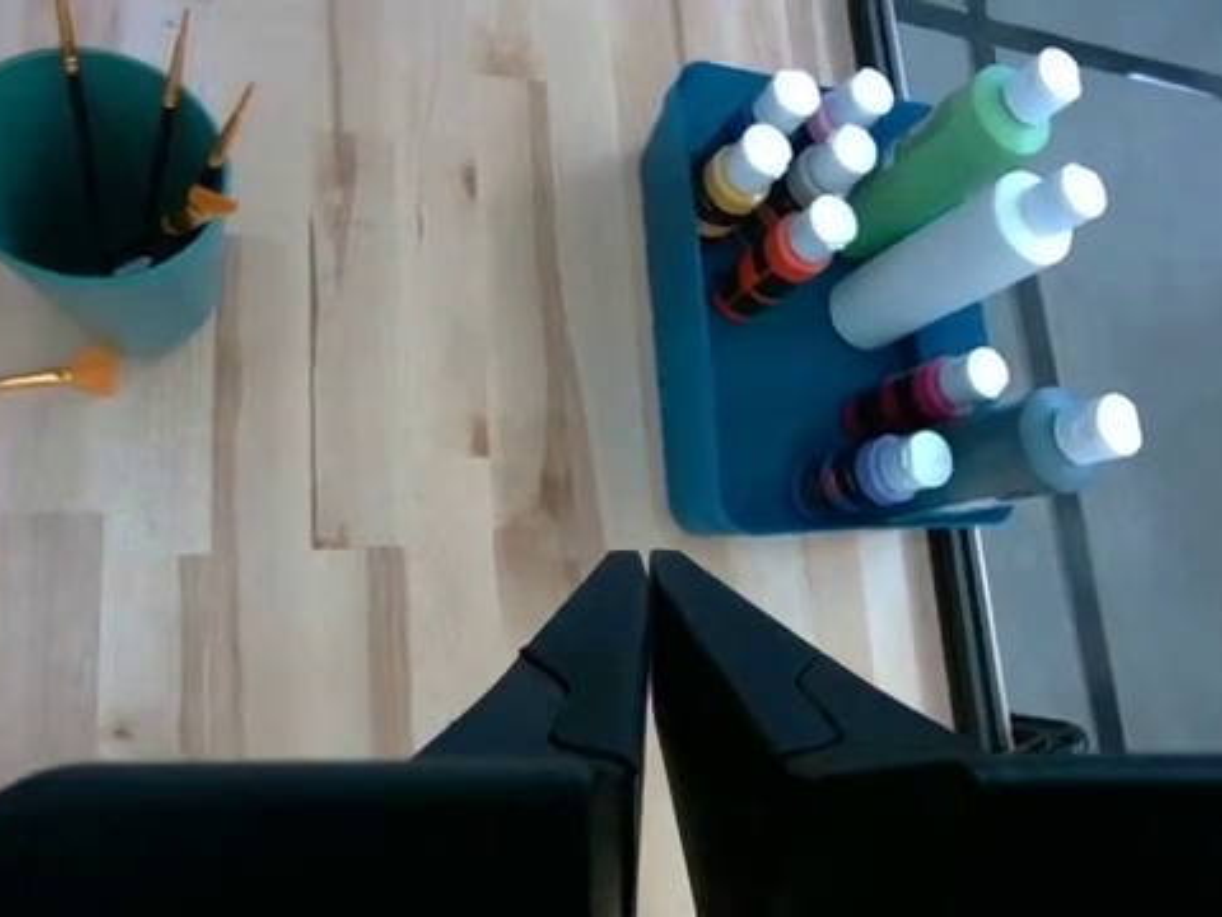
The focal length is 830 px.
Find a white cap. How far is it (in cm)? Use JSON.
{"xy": [1093, 429], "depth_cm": 35.1}
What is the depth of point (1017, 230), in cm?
39.0
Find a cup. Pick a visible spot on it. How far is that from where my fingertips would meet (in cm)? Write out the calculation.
Where the fingertips would meet: at (664, 594), depth ≈ 10.9 cm
Cup: at (8, 141), depth ≈ 28.6 cm
Ahead = object depth - fingertip depth = 28.6 - 10.9 = 17.7 cm
Right of the fingertips ≈ -21.1 cm
Down from the fingertips ≈ -12.7 cm
Straight-line distance = √(ahead² + right² + down²) = √(17.7² + (-21.1)² + (-12.7)²) = 30.3 cm
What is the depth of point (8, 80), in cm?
27.2
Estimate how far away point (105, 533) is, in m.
0.36
